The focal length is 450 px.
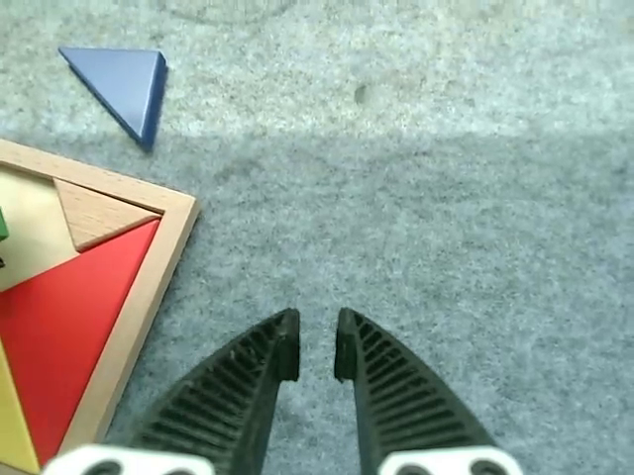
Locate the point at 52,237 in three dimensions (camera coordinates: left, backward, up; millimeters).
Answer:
(112, -181, 0)

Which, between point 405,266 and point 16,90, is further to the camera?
point 16,90

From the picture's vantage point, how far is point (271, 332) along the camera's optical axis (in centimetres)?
11.6

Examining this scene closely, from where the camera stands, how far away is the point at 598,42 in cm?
21.6

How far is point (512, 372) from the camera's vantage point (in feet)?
0.55

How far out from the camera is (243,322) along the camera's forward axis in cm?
17.3

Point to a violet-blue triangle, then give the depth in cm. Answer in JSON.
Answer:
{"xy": [120, 80], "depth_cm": 19.7}

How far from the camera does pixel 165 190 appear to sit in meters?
0.18

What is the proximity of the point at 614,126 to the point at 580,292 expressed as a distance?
81 millimetres

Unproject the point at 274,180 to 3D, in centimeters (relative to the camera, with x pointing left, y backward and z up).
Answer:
(2.3, -19.2, 2.5)

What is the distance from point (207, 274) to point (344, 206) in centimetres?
6.2

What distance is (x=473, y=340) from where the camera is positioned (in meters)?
0.17

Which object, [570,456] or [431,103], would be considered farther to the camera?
[431,103]

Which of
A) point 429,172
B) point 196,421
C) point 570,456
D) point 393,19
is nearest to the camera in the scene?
point 196,421

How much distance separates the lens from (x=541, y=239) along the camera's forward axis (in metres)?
0.18

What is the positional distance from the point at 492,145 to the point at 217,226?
12.4 cm

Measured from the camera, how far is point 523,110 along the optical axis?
8.01 inches

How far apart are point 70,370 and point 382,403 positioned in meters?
0.12
